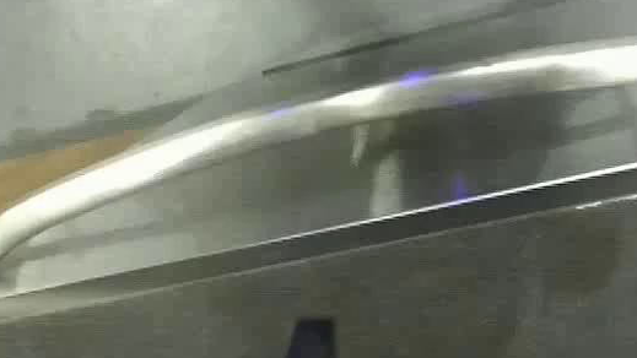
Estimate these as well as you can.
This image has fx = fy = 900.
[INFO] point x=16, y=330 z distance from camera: 46.2 centimetres
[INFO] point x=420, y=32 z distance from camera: 102.4 centimetres
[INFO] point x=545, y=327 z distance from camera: 40.5 centimetres
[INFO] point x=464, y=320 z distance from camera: 41.2 centimetres
